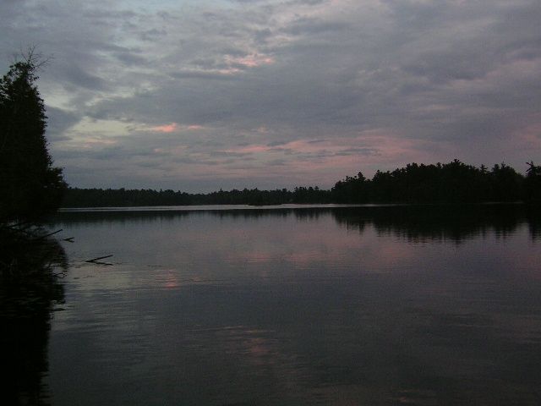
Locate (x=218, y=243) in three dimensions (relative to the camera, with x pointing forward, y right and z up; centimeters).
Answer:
(6412, -722, -558)

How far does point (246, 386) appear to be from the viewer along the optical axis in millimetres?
14109

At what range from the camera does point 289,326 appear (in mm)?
20453

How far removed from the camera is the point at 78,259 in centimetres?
4784

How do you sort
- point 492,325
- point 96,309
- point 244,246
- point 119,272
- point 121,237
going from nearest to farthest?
1. point 492,325
2. point 96,309
3. point 119,272
4. point 244,246
5. point 121,237

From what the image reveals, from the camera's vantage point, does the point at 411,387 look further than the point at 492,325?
No

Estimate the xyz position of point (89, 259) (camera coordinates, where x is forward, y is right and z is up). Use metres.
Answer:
(48.00, -18.86, -5.85)

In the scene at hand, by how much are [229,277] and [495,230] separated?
51822 millimetres

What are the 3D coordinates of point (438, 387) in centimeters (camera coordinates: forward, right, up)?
(1374, 500, -550)

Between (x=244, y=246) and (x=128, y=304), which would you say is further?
(x=244, y=246)

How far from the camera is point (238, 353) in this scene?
1709 cm

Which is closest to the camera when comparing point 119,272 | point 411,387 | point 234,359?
point 411,387

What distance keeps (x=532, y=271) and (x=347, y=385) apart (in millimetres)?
26820

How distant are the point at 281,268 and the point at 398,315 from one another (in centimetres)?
1733

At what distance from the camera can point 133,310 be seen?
79.6ft

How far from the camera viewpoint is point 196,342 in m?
18.6

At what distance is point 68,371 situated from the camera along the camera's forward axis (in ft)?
51.0

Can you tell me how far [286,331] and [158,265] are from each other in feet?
84.9

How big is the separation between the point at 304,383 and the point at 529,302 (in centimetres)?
1633

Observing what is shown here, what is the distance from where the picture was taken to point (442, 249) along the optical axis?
1940 inches

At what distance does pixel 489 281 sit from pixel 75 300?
86.6 ft

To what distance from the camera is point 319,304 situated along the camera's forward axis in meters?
24.7

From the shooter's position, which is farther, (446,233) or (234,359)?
(446,233)
